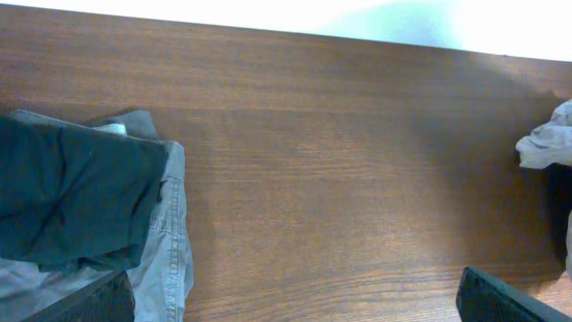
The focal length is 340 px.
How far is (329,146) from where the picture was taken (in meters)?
0.477

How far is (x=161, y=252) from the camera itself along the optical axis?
12.69 inches

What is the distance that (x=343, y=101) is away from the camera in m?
0.514

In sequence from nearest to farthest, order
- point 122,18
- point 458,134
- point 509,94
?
point 122,18, point 458,134, point 509,94

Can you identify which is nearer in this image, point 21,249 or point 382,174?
point 21,249

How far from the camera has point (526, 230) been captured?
0.497 metres

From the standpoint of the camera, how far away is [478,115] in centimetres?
57.1

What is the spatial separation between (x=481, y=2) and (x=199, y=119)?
474mm

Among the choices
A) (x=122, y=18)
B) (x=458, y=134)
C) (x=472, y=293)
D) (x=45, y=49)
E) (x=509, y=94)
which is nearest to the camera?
(x=472, y=293)

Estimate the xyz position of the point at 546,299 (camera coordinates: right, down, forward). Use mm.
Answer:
(375, 200, 458)

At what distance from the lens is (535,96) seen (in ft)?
2.061

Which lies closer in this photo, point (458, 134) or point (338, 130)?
point (338, 130)

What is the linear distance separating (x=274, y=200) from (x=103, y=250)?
20.1 cm

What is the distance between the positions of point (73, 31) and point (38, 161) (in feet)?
0.794

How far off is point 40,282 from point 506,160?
2.118ft

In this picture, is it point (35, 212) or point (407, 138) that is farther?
point (407, 138)

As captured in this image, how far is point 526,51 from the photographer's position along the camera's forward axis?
0.650 meters

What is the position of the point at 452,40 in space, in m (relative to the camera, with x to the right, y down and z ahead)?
(0.306, -0.220, 0.604)

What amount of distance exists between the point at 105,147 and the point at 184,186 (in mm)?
89

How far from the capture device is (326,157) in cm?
46.8

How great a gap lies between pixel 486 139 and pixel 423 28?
21.8 centimetres

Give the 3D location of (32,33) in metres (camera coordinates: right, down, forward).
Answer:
(-0.325, -0.164, 0.443)

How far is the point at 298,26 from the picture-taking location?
1.768 feet
